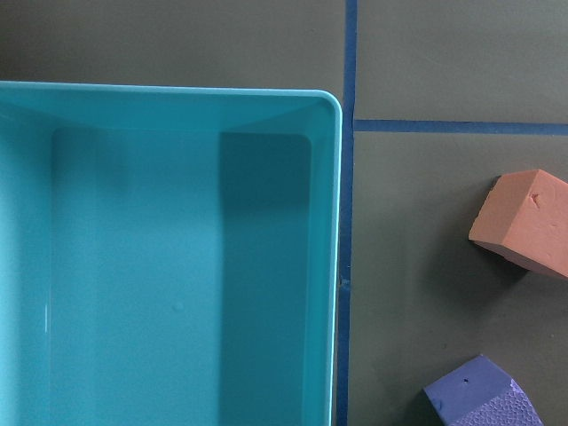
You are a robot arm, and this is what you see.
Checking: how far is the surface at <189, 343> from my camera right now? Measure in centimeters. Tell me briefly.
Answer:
Seen from the camera, the surface at <189, 343> lies at a depth of 35.5cm.
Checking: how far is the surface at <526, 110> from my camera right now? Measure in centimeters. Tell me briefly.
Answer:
Seen from the camera, the surface at <526, 110> lies at a depth of 35.1cm.
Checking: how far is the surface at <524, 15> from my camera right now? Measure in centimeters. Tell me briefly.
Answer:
Seen from the camera, the surface at <524, 15> lies at a depth of 34.8cm.
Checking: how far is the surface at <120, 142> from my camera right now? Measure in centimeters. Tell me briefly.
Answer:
Seen from the camera, the surface at <120, 142> lies at a depth of 34.8cm.
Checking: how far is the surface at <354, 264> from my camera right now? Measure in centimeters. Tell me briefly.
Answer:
Seen from the camera, the surface at <354, 264> lies at a depth of 35.6cm.
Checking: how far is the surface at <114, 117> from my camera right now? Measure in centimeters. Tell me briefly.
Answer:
Seen from the camera, the surface at <114, 117> lies at a depth of 31.5cm.
